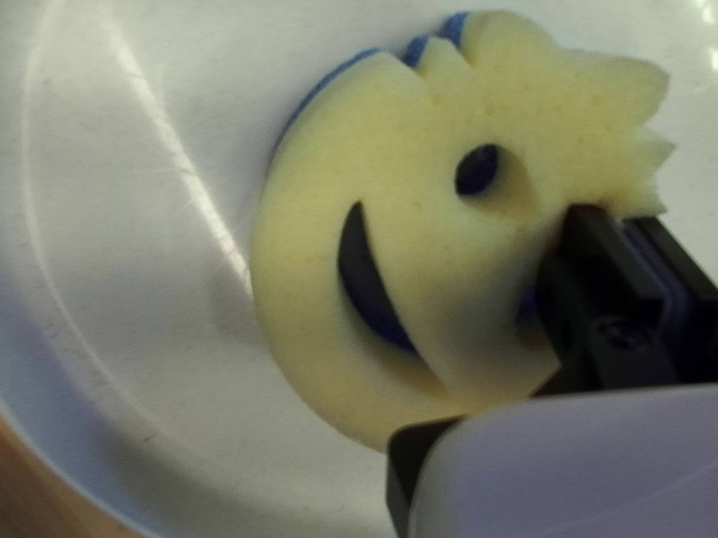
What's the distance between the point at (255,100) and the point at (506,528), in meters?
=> Roughly 0.131 m.
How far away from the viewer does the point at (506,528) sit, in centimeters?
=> Roughly 6.7 cm.
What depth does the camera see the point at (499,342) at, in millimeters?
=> Roughly 160 mm.
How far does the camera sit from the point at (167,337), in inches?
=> Roughly 7.6 in.
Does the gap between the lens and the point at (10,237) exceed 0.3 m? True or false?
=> False.
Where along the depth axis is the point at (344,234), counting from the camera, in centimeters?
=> Roughly 15.9 cm.
